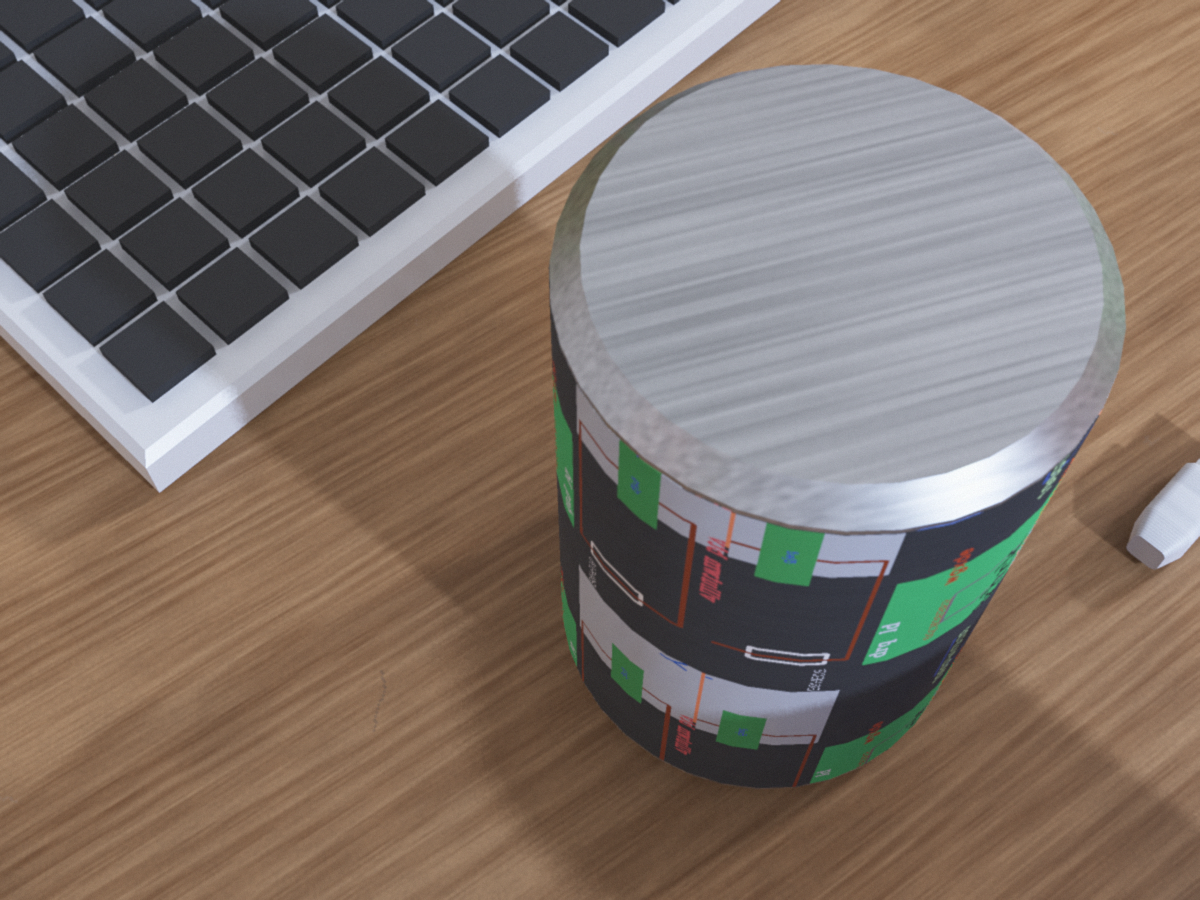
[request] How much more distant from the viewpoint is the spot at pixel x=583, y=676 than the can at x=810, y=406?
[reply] 9.1 centimeters
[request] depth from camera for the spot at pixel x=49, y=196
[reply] 31.0 centimeters
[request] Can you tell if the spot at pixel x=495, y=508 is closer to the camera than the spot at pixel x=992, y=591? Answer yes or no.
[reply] no
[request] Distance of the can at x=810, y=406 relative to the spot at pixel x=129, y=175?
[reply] 19.3 centimeters
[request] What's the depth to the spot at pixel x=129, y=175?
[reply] 31.0 centimeters
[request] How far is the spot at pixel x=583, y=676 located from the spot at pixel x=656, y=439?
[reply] 10.1 centimeters
